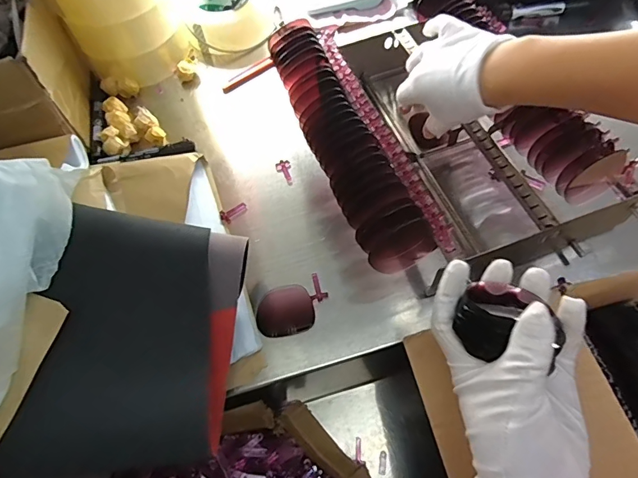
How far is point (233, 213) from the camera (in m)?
0.455
